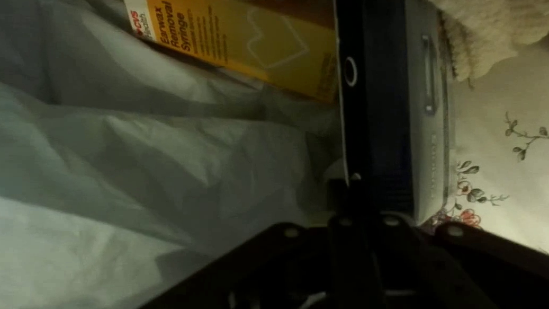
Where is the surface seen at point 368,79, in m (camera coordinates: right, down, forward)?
(0.035, -0.028, 0.145)

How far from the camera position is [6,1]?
220 millimetres

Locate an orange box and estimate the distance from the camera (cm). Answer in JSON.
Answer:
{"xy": [239, 34], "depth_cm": 19.6}

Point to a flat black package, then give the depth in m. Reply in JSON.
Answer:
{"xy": [387, 102], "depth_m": 0.146}

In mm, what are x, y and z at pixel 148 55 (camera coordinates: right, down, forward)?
(-69, -54, 213)

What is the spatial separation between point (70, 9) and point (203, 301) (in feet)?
0.650

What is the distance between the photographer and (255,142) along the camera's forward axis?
183 mm

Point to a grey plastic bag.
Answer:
(122, 150)

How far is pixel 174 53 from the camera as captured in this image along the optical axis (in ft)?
0.735

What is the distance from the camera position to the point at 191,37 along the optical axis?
207 mm

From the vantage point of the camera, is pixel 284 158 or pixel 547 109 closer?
pixel 284 158

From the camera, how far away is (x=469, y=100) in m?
0.249

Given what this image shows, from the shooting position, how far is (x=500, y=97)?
0.809 ft

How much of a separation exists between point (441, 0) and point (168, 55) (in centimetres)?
14.5

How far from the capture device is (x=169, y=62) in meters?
0.212

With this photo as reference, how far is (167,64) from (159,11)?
2.7cm

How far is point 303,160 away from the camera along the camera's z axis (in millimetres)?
196

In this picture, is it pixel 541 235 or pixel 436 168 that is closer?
pixel 436 168

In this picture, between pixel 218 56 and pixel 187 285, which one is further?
pixel 218 56

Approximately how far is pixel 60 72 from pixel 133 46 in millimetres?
41
